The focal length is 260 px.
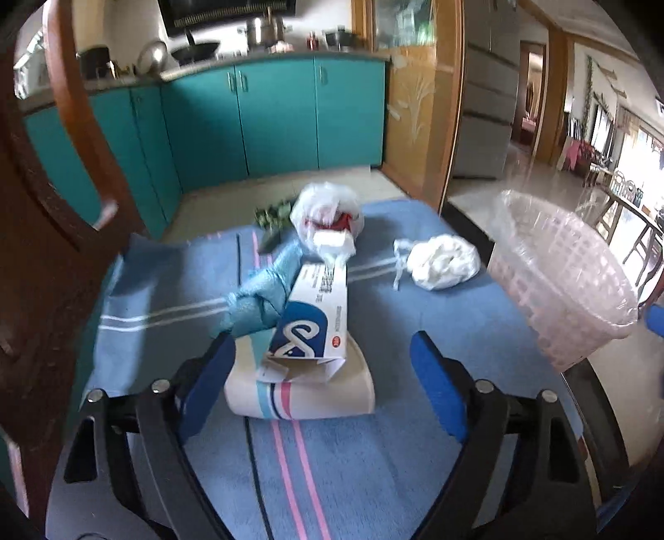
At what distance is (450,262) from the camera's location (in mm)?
217

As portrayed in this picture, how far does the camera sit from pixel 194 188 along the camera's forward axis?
4.392 feet

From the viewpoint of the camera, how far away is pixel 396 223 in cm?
30.7

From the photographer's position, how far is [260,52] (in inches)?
36.54

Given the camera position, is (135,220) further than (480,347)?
Yes

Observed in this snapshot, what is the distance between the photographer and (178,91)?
36.94 inches

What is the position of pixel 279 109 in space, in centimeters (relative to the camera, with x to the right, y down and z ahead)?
(-23.2, -85.6, 117.6)

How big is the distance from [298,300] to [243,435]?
107mm

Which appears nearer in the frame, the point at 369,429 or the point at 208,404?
the point at 208,404

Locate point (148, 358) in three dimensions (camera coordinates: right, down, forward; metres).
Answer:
(-0.163, 0.084, 0.188)

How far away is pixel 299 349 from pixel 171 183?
4.593 ft

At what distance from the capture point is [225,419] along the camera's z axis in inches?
6.03

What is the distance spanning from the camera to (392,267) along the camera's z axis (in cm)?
25.9

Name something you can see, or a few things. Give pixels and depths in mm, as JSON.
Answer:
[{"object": "white plastic bag", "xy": [328, 212], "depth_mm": 243}, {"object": "paper cup", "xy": [299, 395], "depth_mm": 131}, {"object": "crumpled blue bag", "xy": [259, 299], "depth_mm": 193}, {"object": "toothpaste box", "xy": [311, 320], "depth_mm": 150}, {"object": "blue cloth", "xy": [374, 478], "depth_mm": 119}]

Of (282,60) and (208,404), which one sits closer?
(208,404)

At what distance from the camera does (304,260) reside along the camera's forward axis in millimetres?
250

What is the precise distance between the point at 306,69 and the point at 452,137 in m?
0.832

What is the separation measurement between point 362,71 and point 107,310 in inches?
60.52
